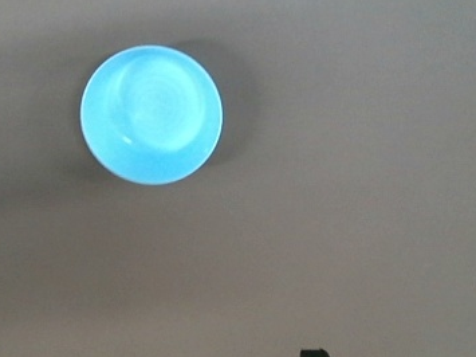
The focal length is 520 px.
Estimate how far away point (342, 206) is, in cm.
51.0
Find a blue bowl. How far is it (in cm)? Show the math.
Location: (149, 108)
Endpoints: (101, 65), (200, 164)
Size in pixels = √((200 − 101)² + (164 − 65)²) = 140 px
Real size ≈ 12.1 cm
Distance = focal length × real size ÷ size in pixels = 520 × 12.1 ÷ 140 = 44.9 cm
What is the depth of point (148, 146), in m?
0.487
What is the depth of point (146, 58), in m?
0.458
